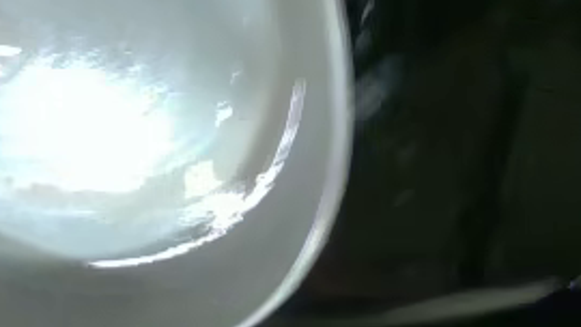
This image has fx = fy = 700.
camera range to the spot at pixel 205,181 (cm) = 14.6
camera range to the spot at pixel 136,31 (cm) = 13.1
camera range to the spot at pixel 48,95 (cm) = 14.6
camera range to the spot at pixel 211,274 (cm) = 15.3
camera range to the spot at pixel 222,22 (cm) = 12.5
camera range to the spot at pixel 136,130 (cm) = 14.4
